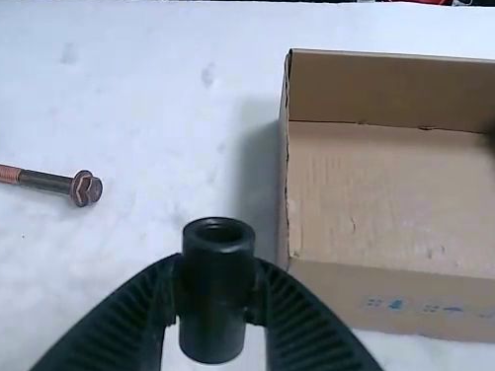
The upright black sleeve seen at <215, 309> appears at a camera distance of 11.9 cm.
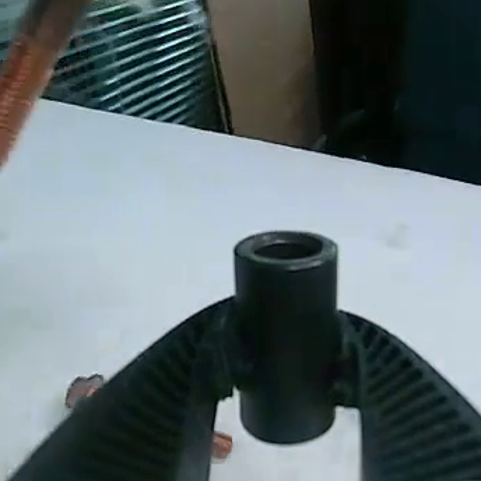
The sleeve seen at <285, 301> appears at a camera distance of 11.6 cm.
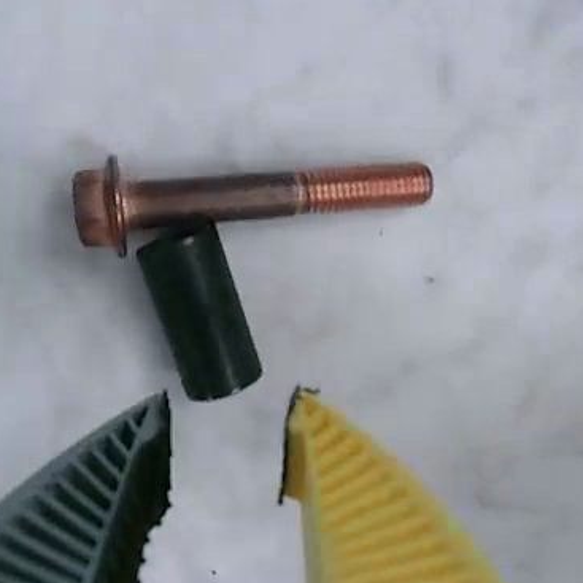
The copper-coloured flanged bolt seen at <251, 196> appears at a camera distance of 14.8 cm.
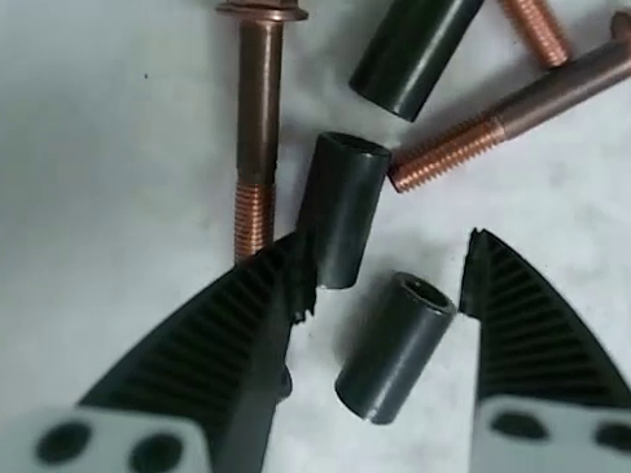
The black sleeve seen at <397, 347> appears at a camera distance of 13.4 cm.
